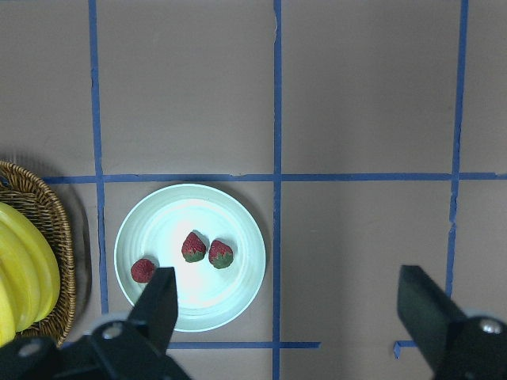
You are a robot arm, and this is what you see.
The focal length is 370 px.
Is the plate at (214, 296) beyond where the jaws end up after a 30 inches advance along their pointing direction? Answer in JSON.

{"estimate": false}

How far is the plate displaced sideways from the gripper fingers in inches? Answer in JSON. Count right as positive.

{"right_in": -3.2}

